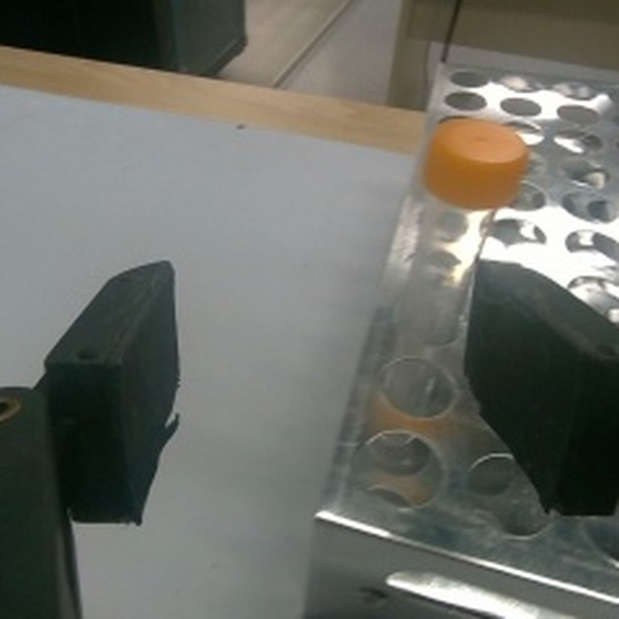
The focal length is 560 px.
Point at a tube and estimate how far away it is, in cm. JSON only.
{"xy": [475, 163], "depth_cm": 11.4}
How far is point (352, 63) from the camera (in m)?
2.08
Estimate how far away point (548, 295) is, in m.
0.09
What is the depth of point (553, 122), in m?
0.23
